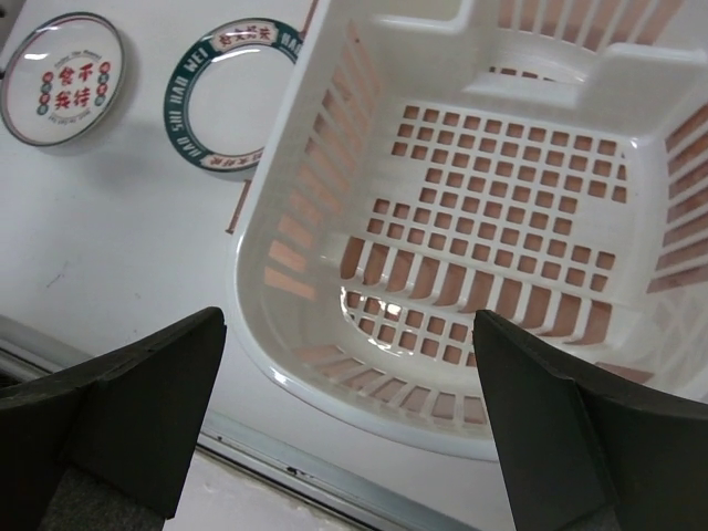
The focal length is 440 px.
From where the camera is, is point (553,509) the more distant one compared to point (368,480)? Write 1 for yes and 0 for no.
0

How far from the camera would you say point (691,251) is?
12.3 in

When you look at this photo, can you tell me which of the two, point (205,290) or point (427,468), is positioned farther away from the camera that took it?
point (205,290)

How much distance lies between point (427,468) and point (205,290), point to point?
11.8 in

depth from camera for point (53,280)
21.1 in

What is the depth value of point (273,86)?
20.4 in

